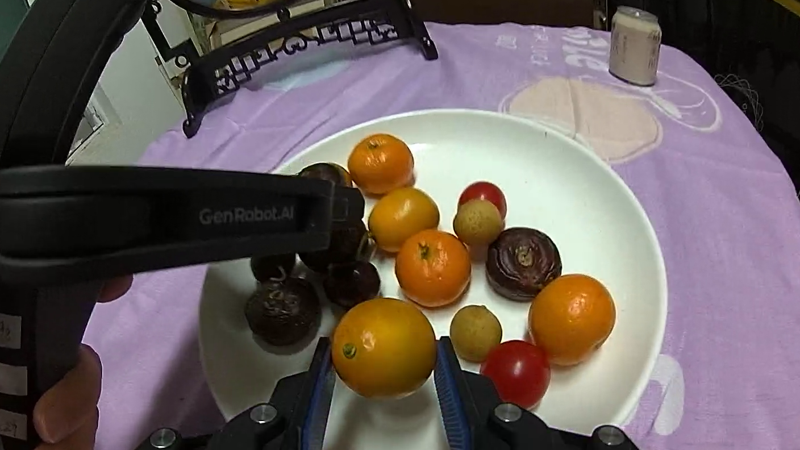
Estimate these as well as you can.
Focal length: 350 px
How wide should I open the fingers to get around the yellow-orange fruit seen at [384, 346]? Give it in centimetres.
3.5 centimetres
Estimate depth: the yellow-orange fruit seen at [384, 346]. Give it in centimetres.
10.8 centimetres
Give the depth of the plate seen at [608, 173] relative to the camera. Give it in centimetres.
17.7 centimetres
